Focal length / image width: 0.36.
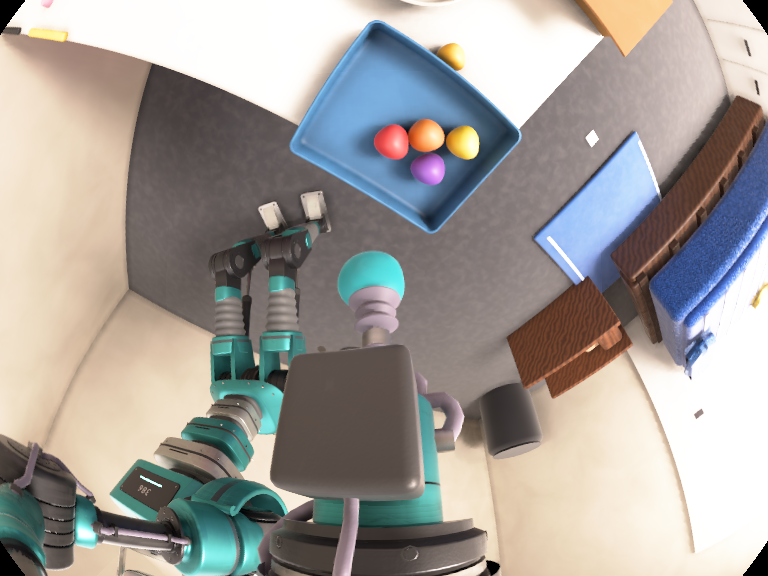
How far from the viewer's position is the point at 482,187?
1.049m

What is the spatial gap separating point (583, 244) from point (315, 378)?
157.3 centimetres

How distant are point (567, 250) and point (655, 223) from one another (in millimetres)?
565

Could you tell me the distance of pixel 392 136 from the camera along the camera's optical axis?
0.748ft

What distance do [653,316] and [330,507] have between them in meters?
2.022

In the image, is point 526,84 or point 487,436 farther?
point 487,436

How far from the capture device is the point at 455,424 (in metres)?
0.082

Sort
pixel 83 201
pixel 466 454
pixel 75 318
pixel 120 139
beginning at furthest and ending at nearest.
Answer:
pixel 466 454, pixel 75 318, pixel 120 139, pixel 83 201

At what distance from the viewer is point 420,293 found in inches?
56.61

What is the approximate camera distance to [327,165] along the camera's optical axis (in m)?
0.254

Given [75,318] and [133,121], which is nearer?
[133,121]

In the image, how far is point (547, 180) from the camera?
3.300ft

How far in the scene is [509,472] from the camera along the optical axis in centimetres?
207.4

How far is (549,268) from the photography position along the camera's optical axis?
1331 millimetres

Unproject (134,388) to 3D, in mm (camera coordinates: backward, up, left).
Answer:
(-1079, -589, 1462)

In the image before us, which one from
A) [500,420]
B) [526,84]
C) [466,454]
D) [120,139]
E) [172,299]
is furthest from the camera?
[466,454]

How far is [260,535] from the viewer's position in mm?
221

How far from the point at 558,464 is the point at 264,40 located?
9.378 ft

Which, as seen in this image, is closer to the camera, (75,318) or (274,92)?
(274,92)

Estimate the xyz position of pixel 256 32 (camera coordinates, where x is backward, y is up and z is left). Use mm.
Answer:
(-170, 253, 126)

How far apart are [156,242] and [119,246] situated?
293 millimetres

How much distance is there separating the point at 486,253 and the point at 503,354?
37.42 inches

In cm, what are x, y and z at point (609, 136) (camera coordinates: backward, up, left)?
(-82.3, 68.4, -101.9)
